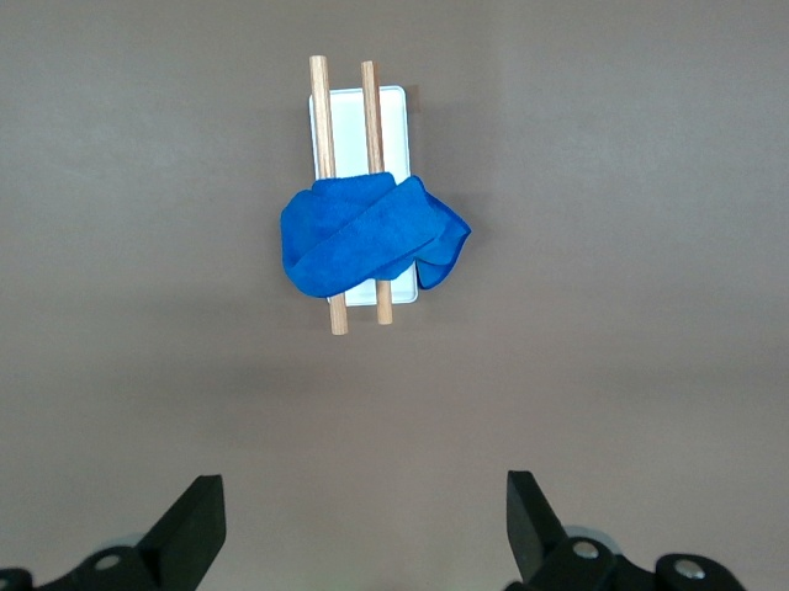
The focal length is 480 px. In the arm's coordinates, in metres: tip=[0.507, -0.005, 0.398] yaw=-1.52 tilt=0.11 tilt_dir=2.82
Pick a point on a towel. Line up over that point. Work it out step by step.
Towel: at (365, 233)
Spot straight below the gripper: (403, 287)
Error right in the image: about -0.027 m
Error up in the image: about 0.071 m
Image right, in the arm's axes = (cos(yaw), sin(yaw)) = (cos(-1.52), sin(-1.52)) = (0.051, -0.999)
Image up, in the arm's axes = (-sin(yaw), cos(yaw)) = (0.999, 0.051)
Move = error right * image right + error up * image up = -0.027 * (0.051, -0.999) + 0.071 * (0.999, 0.051) = (0.070, 0.031) m
Target = tip + move = (0.507, -0.005) + (0.070, 0.031) = (0.577, 0.026) m
Length of the move = sqrt(0.070^2 + 0.031^2) = 0.077 m
Lined up already (within 0.02 m)? 0.077 >= 0.02, so no
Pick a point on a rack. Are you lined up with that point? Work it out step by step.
Rack: at (392, 112)
Spot straight below the gripper: (403, 287)
Error right in the image: about -0.007 m
Error up in the image: about 0.195 m
Image right, in the arm's axes = (cos(yaw), sin(yaw)) = (cos(-1.52), sin(-1.52)) = (0.051, -0.999)
Image up, in the arm's axes = (-sin(yaw), cos(yaw)) = (0.999, 0.051)
Move = error right * image right + error up * image up = -0.007 * (0.051, -0.999) + 0.195 * (0.999, 0.051) = (0.194, 0.017) m
Target = tip + move = (0.507, -0.005) + (0.194, 0.017) = (0.701, 0.012) m
Length of the move = sqrt(0.194^2 + 0.017^2) = 0.195 m
Lined up (within 0.02 m)? 0.195 >= 0.02, so no
